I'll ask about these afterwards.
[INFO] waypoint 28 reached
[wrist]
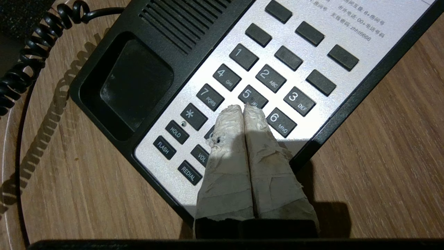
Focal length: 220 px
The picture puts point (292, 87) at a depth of 0.121 m.
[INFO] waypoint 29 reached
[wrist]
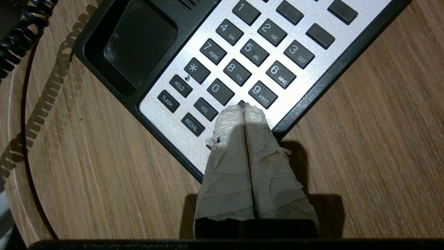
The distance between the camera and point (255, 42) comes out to 0.130 m.
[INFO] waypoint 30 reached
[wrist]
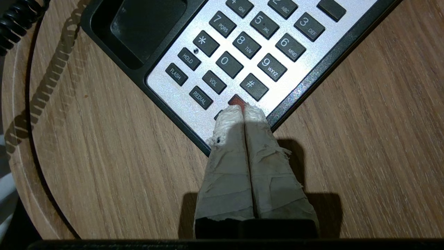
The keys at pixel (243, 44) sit 0.132 m from the camera.
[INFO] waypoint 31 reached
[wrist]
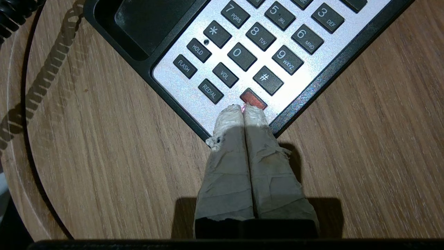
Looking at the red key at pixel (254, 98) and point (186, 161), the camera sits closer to the red key at pixel (254, 98).
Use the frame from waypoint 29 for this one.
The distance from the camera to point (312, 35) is 0.123 m.
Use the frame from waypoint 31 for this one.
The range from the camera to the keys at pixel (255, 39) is 0.125 m.
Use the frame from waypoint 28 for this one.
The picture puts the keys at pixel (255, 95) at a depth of 0.125 m.
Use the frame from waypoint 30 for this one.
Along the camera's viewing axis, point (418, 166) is 0.153 m out.
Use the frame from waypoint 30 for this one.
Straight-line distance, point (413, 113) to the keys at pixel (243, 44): 0.130 m.
